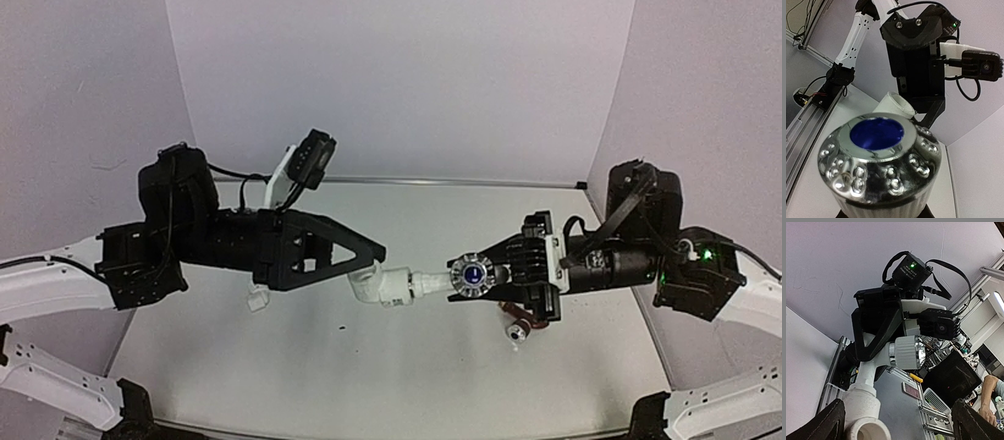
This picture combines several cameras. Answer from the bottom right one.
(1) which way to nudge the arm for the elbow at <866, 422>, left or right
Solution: Pretty sure it's left.
